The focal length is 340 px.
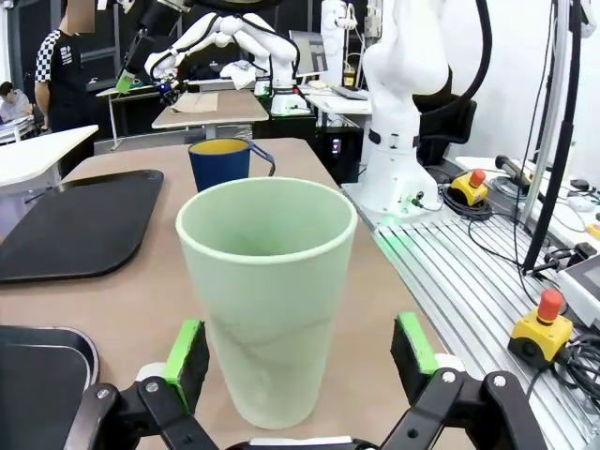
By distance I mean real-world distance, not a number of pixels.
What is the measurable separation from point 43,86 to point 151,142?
2.412 m

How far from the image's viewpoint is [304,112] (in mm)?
1701

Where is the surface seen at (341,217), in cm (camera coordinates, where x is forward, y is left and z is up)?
(17.6, -2.2, 0.7)

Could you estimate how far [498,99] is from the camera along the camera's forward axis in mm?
2424

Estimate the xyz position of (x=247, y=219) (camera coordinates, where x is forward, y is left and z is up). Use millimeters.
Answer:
(202, 31, 6)

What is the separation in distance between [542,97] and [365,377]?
2721 millimetres

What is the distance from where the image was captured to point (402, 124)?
0.689 meters

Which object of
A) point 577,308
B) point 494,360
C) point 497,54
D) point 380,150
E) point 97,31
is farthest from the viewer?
point 97,31

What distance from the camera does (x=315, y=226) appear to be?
19.6cm

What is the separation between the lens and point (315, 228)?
19.7 centimetres

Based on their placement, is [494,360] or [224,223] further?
[494,360]

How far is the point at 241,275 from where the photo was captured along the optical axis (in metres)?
0.129

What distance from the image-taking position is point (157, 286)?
1.133 feet

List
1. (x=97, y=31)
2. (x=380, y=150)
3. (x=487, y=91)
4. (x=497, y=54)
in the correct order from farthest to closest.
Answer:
(x=97, y=31) > (x=487, y=91) > (x=497, y=54) > (x=380, y=150)

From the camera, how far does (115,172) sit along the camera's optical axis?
611mm

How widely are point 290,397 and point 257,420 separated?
0.042m

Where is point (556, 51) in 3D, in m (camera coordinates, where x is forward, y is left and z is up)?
(0.510, -0.562, 0.393)

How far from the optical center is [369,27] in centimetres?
380.0

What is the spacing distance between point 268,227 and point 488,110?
3.079 meters

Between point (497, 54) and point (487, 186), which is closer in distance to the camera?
point (487, 186)

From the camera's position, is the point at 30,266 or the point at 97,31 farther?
the point at 97,31

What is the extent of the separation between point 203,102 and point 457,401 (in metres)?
2.142

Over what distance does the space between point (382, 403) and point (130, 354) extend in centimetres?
21.5
